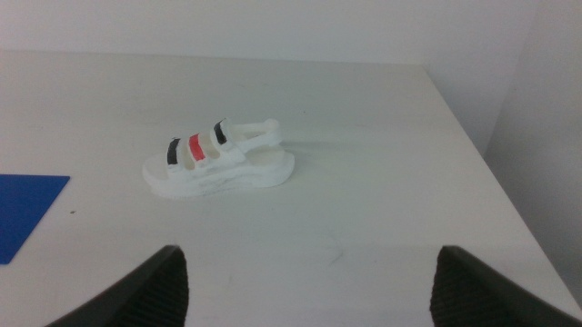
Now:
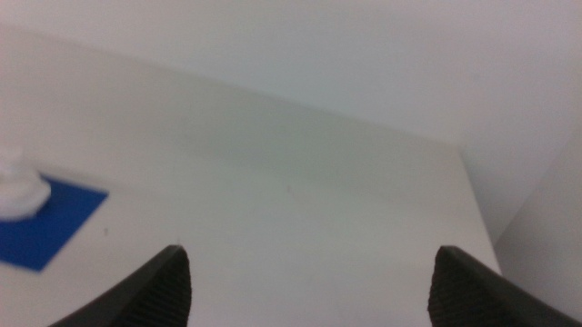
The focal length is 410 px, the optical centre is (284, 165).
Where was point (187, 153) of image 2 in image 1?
[146, 126]
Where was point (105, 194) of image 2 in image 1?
[66, 178]
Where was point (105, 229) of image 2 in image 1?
[72, 209]
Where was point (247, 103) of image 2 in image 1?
[201, 70]
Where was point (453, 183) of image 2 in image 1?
[422, 94]
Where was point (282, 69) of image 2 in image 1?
[227, 28]
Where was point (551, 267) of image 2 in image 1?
[540, 156]
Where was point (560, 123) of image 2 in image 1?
[516, 13]
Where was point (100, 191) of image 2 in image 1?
[60, 177]
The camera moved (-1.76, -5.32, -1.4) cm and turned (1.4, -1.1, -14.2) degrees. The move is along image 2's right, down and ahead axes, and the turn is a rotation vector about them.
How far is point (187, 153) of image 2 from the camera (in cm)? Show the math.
In image 1: (146, 126)
Lens distortion: small
With the camera's turn undone = (146, 126) rotated by (-1.4, 1.1, 14.2) degrees = (167, 105)
Parallax in y = 105 - 153 = -48 px
Pixels from centre = 105 - 165 = -60 px
Depth = (focal length × move down - pixels from centre × move ahead) / parallax = (410 × (-5.32) - (-60) × (-1.4)) / (-48) = (-2181.2 - 84) / (-48) = -2265.2 / (-48) = 47.2 cm
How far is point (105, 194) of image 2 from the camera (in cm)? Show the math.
In image 1: (66, 178)
Lens distortion: small
With the camera's turn undone = (66, 178) rotated by (-1.4, 1.1, 14.2) degrees = (78, 135)
Parallax in y = 135 - 194 = -59 px
Pixels from centre = 135 - 165 = -30 px
Depth = (focal length × move down - pixels from centre × move ahead) / parallax = (410 × (-5.32) - (-30) × (-1.4)) / (-59) = (-2181.2 - 42) / (-59) = -2223.2 / (-59) = 37.7 cm
